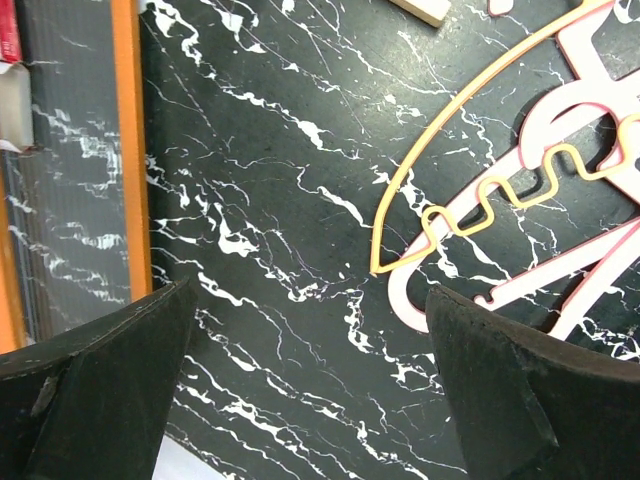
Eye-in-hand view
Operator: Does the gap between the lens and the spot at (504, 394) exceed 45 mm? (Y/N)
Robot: Y
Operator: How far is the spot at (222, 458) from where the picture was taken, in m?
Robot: 0.45 m
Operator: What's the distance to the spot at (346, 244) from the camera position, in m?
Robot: 0.35 m
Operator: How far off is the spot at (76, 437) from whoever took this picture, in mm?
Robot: 77 mm
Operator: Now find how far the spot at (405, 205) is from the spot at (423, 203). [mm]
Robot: 15 mm
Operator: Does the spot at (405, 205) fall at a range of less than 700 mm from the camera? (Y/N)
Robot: Y
